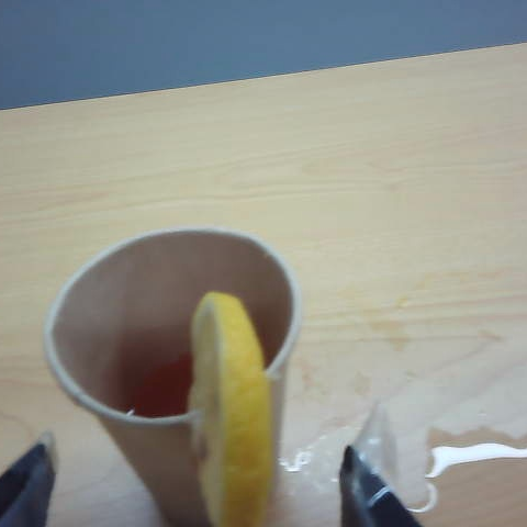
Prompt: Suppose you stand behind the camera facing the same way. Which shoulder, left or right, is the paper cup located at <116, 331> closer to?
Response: left

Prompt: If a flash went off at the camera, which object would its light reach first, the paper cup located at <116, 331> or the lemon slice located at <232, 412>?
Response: the lemon slice

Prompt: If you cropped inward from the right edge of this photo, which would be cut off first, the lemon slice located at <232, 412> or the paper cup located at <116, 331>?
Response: the lemon slice

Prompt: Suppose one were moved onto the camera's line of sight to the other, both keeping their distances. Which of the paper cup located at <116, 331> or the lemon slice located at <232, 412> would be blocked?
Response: the paper cup

